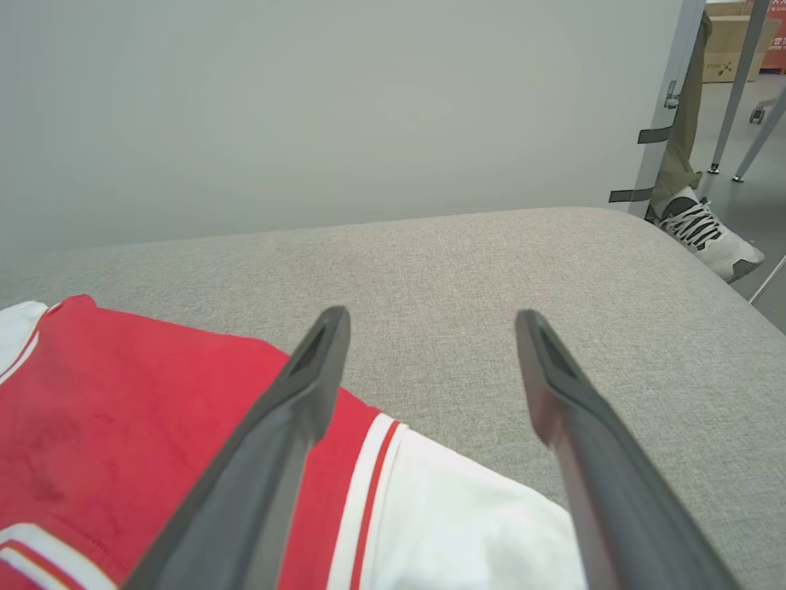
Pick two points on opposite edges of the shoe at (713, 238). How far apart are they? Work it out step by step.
True span: about 20.9 cm
Endpoints: (668, 202), (751, 270)
Apparent span = sqrt((751 - 668)^2 + (270 - 202)^2) = 107 px
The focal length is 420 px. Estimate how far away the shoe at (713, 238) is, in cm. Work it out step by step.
Distance = focal length * true span / apparent span = 420 * 20.9 / 107 = 82.0 cm
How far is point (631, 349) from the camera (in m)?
0.29
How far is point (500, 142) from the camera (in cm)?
60.5
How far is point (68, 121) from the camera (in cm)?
57.9
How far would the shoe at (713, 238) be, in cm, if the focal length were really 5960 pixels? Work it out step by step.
Distance = focal length * true span / apparent span = 5960 * 20.9 / 107 = 1164.1 cm
